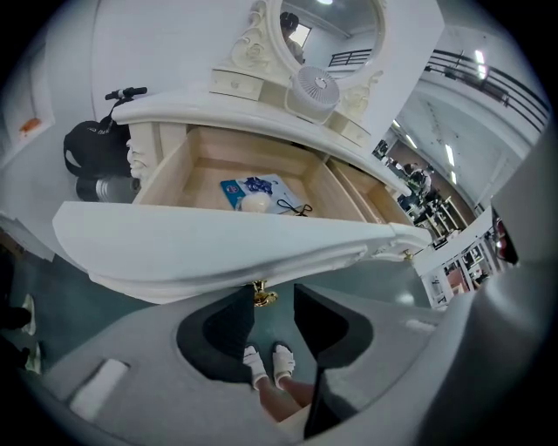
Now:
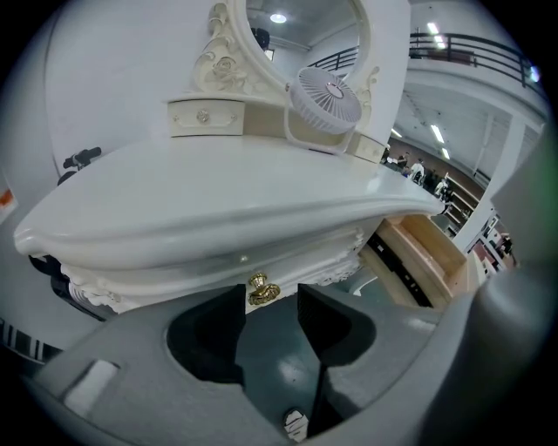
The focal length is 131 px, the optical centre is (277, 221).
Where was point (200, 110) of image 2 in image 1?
[234, 80]
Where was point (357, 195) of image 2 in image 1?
[297, 126]
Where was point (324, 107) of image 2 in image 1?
[308, 92]
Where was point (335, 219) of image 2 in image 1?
[281, 128]
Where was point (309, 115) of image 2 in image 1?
[299, 95]
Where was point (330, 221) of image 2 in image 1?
[279, 128]
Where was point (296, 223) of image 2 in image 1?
[265, 122]
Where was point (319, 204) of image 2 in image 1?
[275, 120]
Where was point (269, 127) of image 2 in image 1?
[277, 99]
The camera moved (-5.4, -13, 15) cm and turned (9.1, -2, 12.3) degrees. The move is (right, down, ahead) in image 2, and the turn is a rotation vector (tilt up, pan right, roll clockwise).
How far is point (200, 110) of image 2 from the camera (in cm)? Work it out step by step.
In image 1: (234, 80)
Lens distortion: too large to triangulate
Estimated depth: about 19.5 cm
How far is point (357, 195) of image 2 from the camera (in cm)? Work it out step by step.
In image 1: (297, 126)
Lens distortion: too large to triangulate
Estimated depth: about 9.4 cm
